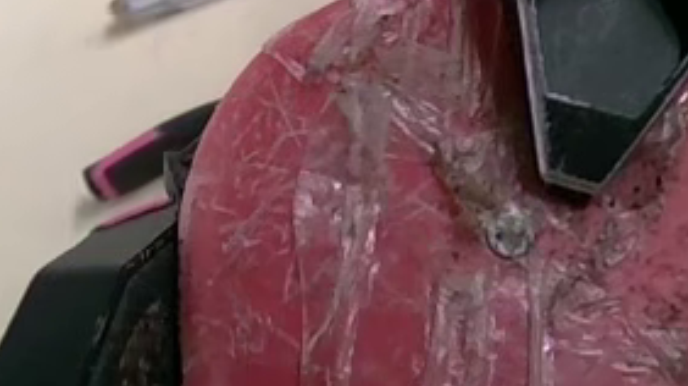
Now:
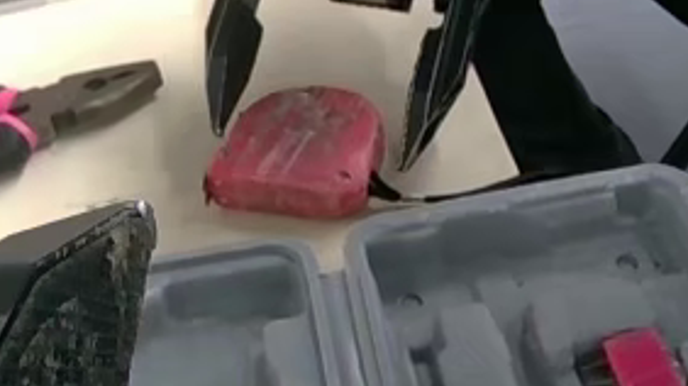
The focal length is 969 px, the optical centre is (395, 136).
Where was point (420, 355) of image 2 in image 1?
out of view
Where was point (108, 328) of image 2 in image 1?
on the gripper
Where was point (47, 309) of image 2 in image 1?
on the gripper
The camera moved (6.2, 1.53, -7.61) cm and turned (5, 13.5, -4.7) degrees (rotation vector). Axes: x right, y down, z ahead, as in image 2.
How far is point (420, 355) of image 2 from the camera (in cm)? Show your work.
Same point in image 1: out of view, so can't triangulate
Depth by eye ~ 26.6 cm
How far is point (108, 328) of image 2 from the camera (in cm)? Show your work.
Same point in image 1: it moves with the camera, so can't triangulate
Depth by eye ~ 8.8 cm
